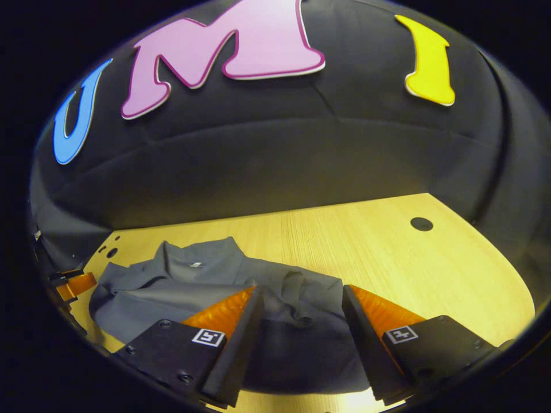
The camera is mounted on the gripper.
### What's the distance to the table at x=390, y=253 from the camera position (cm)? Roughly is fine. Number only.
26

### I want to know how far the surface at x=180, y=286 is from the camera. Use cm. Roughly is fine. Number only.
26

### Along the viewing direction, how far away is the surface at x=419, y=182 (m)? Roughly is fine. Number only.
0.38

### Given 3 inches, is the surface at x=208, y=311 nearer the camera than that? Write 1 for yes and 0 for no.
0

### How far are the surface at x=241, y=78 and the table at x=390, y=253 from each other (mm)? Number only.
410

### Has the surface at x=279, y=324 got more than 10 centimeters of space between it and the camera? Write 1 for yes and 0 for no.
1

